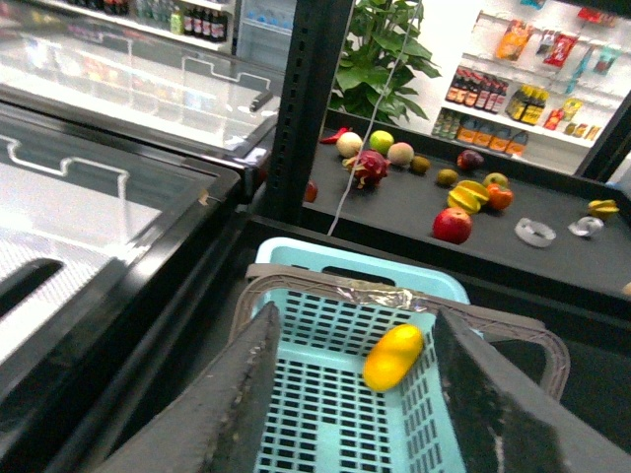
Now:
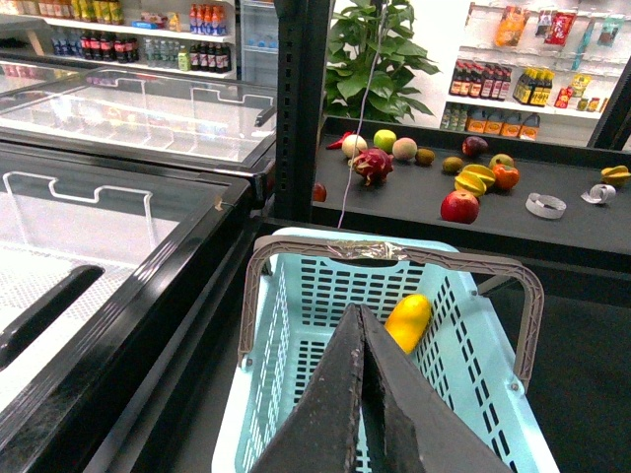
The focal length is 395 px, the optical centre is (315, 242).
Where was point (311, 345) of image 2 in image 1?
[288, 365]
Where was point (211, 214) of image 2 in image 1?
[195, 209]
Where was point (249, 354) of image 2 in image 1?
hidden
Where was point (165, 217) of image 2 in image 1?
[140, 201]
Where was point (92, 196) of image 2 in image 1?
[58, 167]
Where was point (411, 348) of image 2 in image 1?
[397, 381]
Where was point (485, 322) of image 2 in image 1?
hidden
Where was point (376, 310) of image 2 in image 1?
[362, 335]
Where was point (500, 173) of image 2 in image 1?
[494, 193]
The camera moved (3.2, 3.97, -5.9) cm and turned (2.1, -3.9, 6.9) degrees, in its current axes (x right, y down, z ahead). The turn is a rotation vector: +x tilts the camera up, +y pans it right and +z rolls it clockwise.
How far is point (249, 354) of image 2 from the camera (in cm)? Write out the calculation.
Match in image 1: hidden, so can't triangulate
Depth by eye ~ 38.1 cm
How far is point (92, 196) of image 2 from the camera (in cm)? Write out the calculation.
Match in image 1: (58, 167)
Lens distortion: small
Corrected for the turn = (58, 167) rotated by (-2.1, 3.9, -6.9) degrees = (90, 213)
Disparity in y = 213 - 196 = 17 px
Pixels from centre = 213 - 242 = -29 px
Depth = (focal length * move down - pixels from centre * move ahead) / disparity = (395 * 3.97 - (-29) * (-5.9)) / 17 = (1568.15 - 171.1) / 17 = 1397.05 / 17 = 82.2 cm
